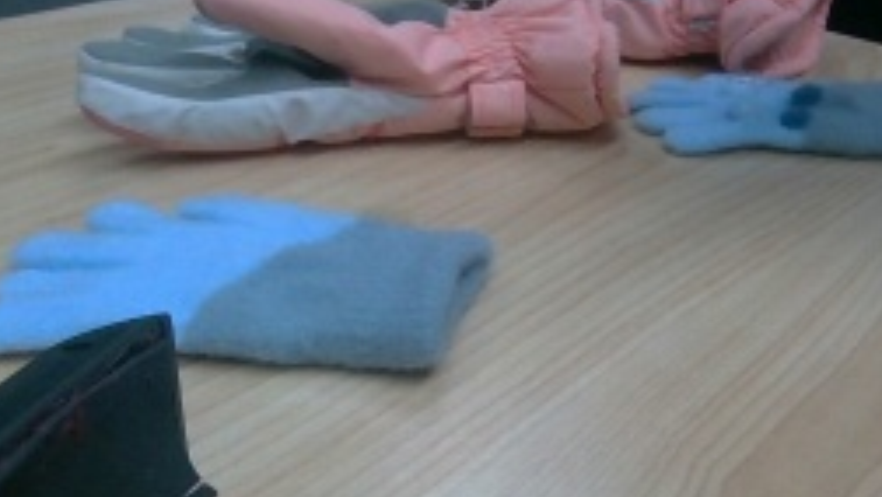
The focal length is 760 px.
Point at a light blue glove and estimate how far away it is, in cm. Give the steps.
Location: (292, 285)
Opposite edges: (11, 270), (476, 290)
Apparent size = √((476 - 11)² + (290 - 270)²) = 465 px
Physical size ≈ 13.4 cm
Depth = focal length · physical size / apparent size = 760 · 13.4 / 465 = 21.9 cm
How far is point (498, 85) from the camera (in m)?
0.29
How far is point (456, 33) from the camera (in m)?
0.30
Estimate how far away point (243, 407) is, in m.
0.18
